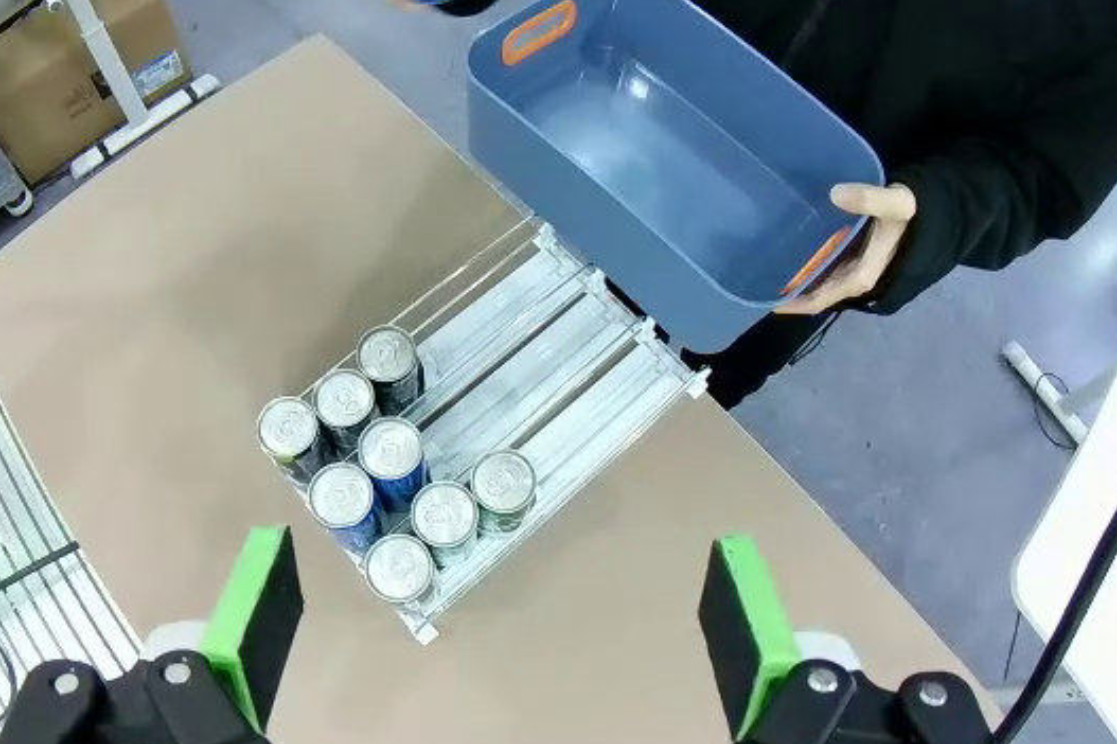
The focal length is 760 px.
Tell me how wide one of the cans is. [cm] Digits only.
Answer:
5
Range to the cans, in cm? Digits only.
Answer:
59
